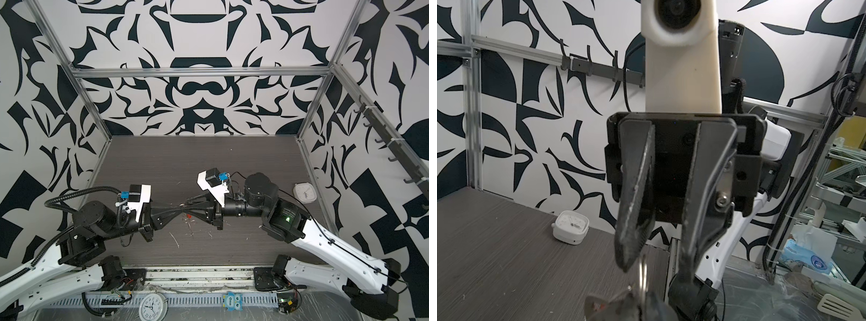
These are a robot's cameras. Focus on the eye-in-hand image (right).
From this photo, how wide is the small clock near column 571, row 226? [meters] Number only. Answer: 0.10
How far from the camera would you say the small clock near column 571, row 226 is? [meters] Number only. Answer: 0.70
